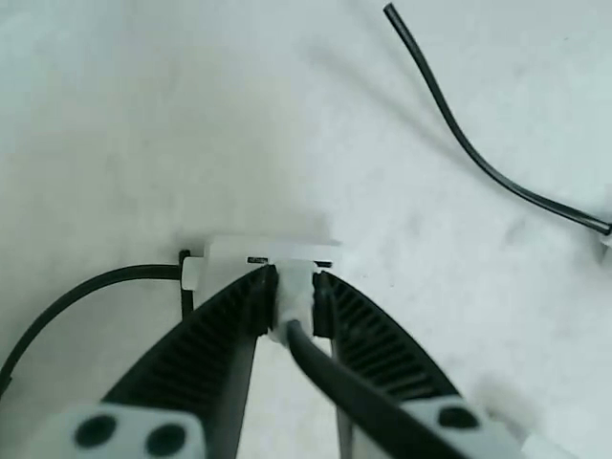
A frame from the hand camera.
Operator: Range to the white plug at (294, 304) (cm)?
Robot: 12.2 cm
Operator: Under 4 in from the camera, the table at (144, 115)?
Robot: no
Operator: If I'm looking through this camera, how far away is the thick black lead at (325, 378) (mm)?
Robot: 88 mm
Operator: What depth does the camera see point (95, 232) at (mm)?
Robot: 172 mm
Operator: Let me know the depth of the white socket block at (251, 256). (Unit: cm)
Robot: 16.7 cm
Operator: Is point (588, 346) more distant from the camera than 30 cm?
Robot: no
